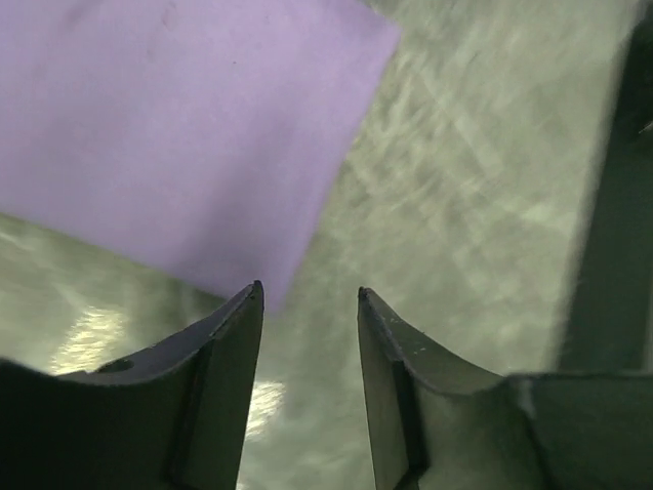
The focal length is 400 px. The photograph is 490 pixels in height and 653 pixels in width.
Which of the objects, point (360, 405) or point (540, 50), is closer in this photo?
point (360, 405)

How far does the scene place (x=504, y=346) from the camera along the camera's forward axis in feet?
1.003

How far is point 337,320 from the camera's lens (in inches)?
10.21

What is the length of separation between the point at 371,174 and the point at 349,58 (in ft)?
0.290

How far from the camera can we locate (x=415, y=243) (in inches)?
11.43

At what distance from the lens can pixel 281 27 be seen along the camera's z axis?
277 mm

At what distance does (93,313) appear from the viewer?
0.687 ft

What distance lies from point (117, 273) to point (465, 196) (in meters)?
0.250

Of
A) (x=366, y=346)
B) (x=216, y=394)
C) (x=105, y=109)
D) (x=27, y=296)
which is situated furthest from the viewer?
(x=105, y=109)

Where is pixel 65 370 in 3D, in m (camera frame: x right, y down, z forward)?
(-0.133, 0.064, 0.201)

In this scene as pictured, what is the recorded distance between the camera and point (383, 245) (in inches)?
11.03

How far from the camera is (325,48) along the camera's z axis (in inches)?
11.32

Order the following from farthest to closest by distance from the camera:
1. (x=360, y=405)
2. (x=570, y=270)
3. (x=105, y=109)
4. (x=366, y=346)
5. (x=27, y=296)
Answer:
(x=570, y=270) > (x=360, y=405) > (x=105, y=109) > (x=27, y=296) > (x=366, y=346)

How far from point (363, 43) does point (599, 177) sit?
259 millimetres

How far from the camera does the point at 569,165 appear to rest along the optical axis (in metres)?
0.366

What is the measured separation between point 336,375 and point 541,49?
0.355 meters

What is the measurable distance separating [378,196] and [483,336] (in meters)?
0.132

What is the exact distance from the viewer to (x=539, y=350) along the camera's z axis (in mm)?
318

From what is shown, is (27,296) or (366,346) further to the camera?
(27,296)

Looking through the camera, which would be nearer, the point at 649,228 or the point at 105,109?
the point at 105,109

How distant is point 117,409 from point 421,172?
28.2cm

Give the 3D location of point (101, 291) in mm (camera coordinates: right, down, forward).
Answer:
(-120, 25, 212)

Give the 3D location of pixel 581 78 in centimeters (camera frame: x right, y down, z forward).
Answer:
(25.2, -16.4, 39.3)
